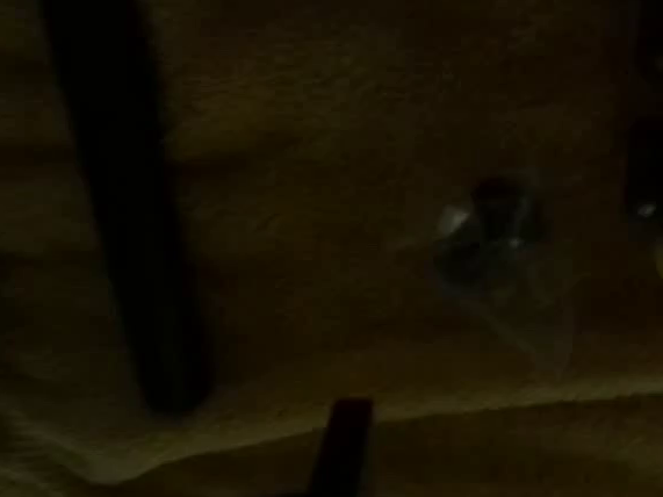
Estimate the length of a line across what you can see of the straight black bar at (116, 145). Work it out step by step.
Physical size ≈ 2.5 cm
Opposite edges: (76, 156), (164, 134)
Size in pixels = √((164 - 76)² + (156 - 134)²) = 91 px
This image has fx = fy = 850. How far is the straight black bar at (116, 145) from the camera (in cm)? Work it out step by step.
Distance from the camera = focal length · physical size / size in pixels = 850 · 2.5 / 91 = 23.4 cm
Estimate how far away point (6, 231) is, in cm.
29.2
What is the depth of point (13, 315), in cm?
30.5
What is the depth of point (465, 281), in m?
0.265
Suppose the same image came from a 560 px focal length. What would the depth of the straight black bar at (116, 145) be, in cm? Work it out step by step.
Distance from the camera = focal length · physical size / size in pixels = 560 · 2.5 / 91 = 15.4 cm
